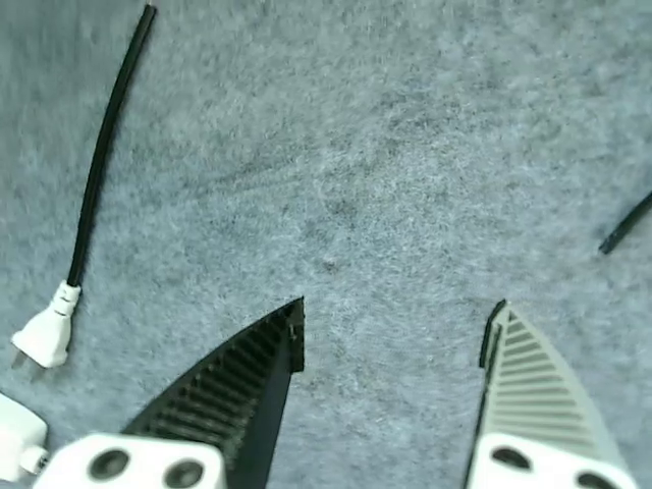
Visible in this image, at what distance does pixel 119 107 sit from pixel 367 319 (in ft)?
0.43

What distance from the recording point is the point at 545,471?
72 millimetres

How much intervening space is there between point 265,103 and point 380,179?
53 millimetres

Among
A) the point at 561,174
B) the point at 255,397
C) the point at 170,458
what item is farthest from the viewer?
the point at 561,174

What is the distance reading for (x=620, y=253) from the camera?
0.16 meters

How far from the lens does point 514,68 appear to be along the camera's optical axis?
6.21 inches

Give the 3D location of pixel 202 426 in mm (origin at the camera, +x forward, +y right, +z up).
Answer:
(86, -21, -34)

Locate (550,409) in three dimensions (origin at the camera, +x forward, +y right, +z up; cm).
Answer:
(8.7, 4.4, -3.2)

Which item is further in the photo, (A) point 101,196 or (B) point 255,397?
(A) point 101,196

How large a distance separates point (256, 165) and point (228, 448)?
0.394 feet

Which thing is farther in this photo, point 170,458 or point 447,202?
point 447,202

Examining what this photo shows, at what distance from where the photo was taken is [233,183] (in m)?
0.18

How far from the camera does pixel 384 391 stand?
0.18 meters

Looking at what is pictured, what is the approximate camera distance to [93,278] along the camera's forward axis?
205mm

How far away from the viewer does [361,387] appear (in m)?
0.18

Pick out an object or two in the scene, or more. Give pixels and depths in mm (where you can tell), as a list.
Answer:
- black cord [101, 153]
- loose two-prong plug [44, 333]: 205 mm

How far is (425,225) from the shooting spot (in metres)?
0.17
